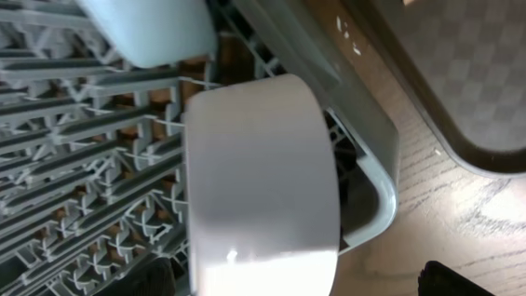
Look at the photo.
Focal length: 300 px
> What is the lateral distance, with direction, from the gripper tips to the black tray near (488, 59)? Report lengths in cm.
12.7 cm to the right.
> Looking down the gripper's axis, how far ahead of the tips is the black tray? Report lengths in cm.
14.0 cm.
